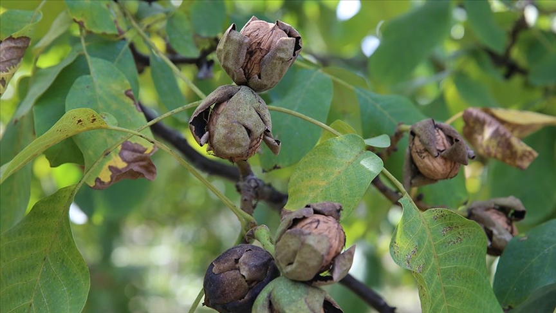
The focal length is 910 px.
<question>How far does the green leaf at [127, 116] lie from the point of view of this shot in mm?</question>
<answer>Approximately 575 mm</answer>
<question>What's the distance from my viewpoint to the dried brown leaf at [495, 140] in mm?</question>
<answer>Approximately 630 mm</answer>
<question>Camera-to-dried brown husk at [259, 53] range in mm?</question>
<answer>Approximately 497 mm</answer>
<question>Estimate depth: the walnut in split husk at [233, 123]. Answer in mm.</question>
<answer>Approximately 479 mm</answer>
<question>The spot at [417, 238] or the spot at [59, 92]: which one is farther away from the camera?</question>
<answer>The spot at [59, 92]</answer>
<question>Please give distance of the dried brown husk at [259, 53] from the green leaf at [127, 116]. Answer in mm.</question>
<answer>Approximately 120 mm</answer>
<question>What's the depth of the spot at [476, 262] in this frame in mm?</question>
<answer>Approximately 530 mm</answer>
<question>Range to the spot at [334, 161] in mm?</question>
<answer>Approximately 512 mm</answer>
